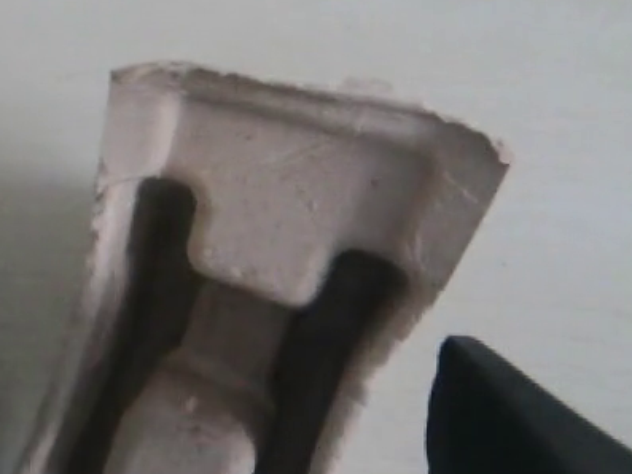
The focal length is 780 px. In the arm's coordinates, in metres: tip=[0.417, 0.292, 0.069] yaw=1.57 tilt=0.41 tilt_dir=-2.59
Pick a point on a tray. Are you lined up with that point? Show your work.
Tray: pixel (263, 315)
Going straight down, the gripper lands at: (239, 356)
Gap right in the picture ≈ 0.004 m
Gap up in the picture ≈ 0.008 m
Picture right, in the arm's axes = (cos(yaw), sin(yaw)) = (cos(1.57), sin(1.57)) = (0.001, 1.000)
Picture up, in the arm's axes = (-sin(yaw), cos(yaw)) = (-1.000, 0.001)
Move = gap right · picture right + gap up · picture up = 0.004 · (0.001, 1.000) + 0.008 · (-1.000, 0.001) = (-0.008, 0.004) m
Target = tip + move = (0.417, 0.292) + (-0.008, 0.004) = (0.409, 0.296) m
Distance to move = √((-0.008)² + 0.004²) = 0.009 m
Lined up (within 0.02 m)? 0.009 < 0.02, so yes
